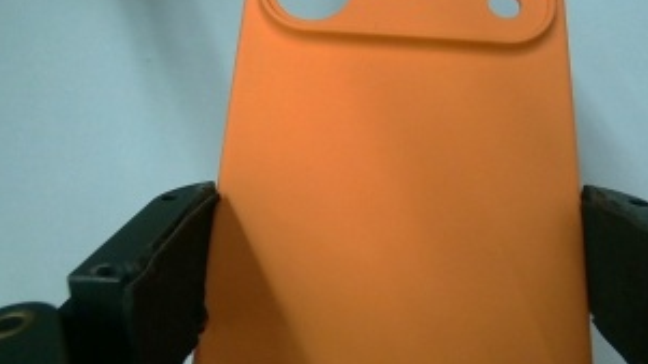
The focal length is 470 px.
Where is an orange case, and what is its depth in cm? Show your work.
Pixel: (397, 291)
Endpoints: (220, 174), (578, 174)
Span in pixels = 578 − 220 = 358 px
True span ≈ 6.6 cm
Depth = focal length × true span ÷ span in pixels = 470 × 6.6 ÷ 358 = 8.7 cm
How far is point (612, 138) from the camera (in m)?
0.177
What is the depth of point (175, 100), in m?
0.189
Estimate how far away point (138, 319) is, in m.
0.061
